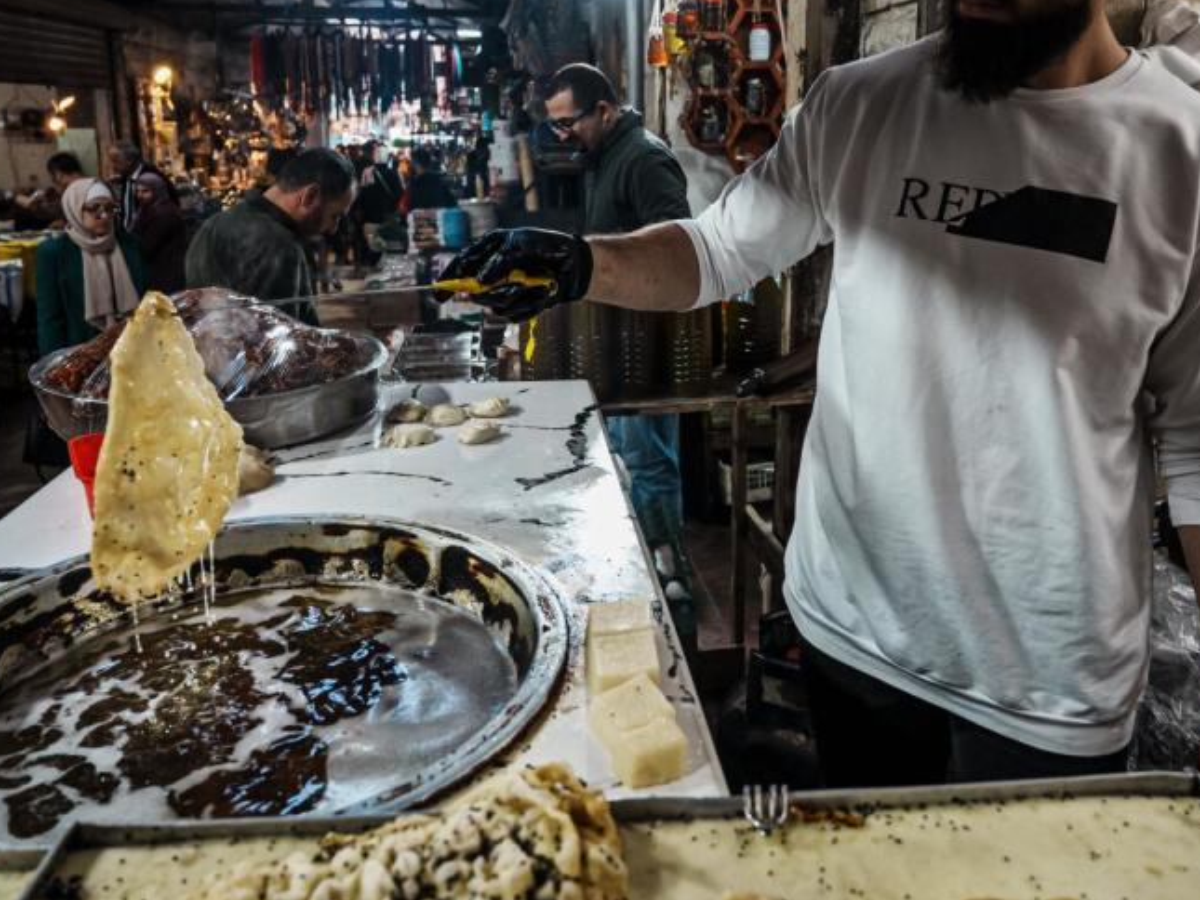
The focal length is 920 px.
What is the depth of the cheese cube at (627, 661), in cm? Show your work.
Edge pixels: (584, 661), (659, 661)
Actual size ≈ 11.4 cm
Size in the image = 659 - 584 = 75 px
Depth = focal length × actual size / size in the image = 920 × 11.4 / 75 = 139.8 cm
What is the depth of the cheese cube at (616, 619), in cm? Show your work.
Edge pixels: (586, 618), (653, 615)
Actual size ≈ 11.0 cm
Size in the image = √((653 - 586)² + (618 - 615)²) = 67 px
Depth = focal length × actual size / size in the image = 920 × 11.0 / 67 = 151.0 cm
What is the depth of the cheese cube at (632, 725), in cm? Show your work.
Edge pixels: (618, 682), (663, 785)
Actual size ≈ 14.8 cm
Size in the image = √((663 - 618)² + (785 - 682)²) = 112 px
Depth = focal length × actual size / size in the image = 920 × 14.8 / 112 = 121.6 cm
